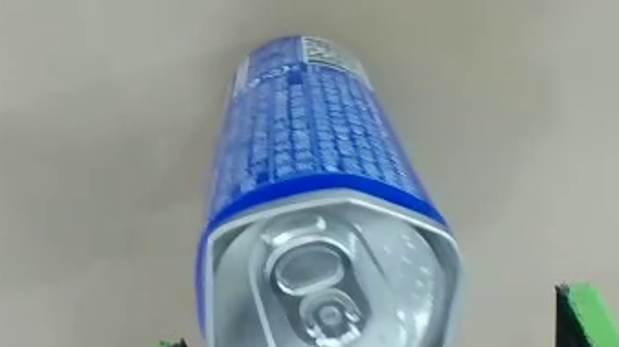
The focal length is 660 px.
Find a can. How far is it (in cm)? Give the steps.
Position in the image: (327, 267)
Edges: (209, 209), (458, 254)
Apparent size = sqrt((458 - 209)^2 + (254 - 209)^2) = 253 px
Real size: about 4.6 cm
Depth = focal length * real size / apparent size = 660 * 4.6 / 253 = 12.0 cm
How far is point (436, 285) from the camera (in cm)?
11.8
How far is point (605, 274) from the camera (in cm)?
28.5
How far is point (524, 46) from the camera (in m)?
0.243
